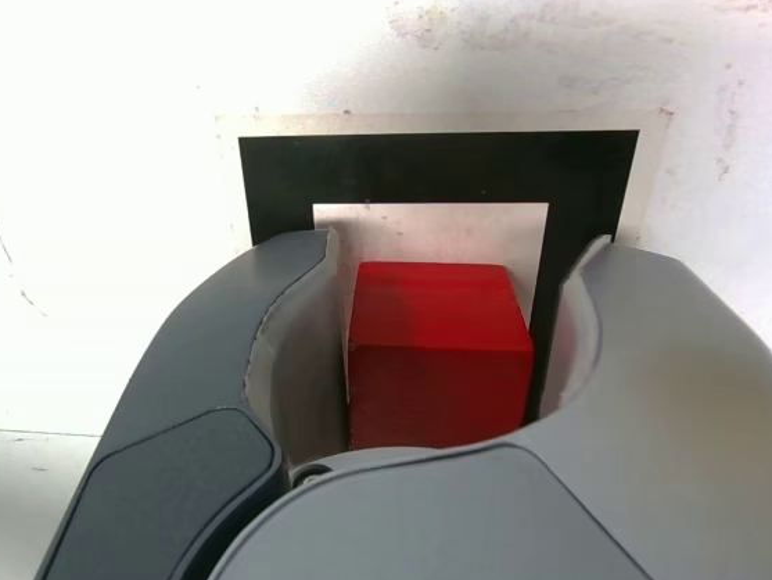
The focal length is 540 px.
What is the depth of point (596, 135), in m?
0.129
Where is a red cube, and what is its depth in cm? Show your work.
Location: (440, 340)
Opposite edges: (348, 355), (531, 355)
Size in pixels = 531 - 348 = 183 px
Actual size ≈ 3.9 cm
Distance = focal length · actual size / size in pixels = 540 · 3.9 / 183 = 11.5 cm
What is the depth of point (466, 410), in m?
0.124
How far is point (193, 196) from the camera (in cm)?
14.8
